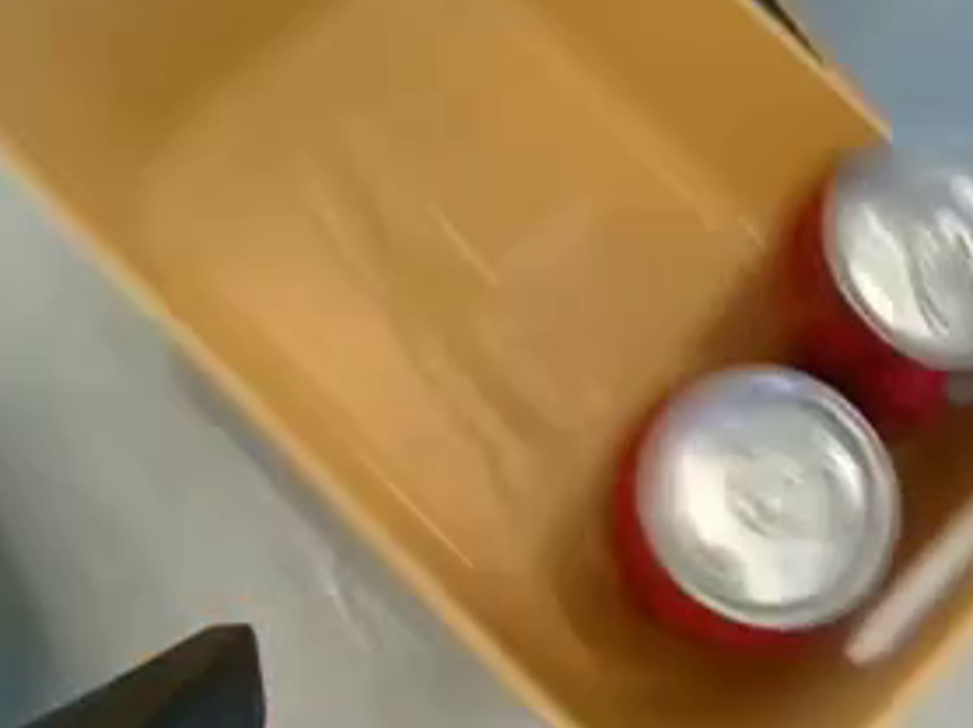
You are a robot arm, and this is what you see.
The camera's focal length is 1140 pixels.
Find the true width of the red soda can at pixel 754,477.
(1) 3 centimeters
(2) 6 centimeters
(2)

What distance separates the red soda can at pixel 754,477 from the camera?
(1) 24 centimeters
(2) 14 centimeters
(1)

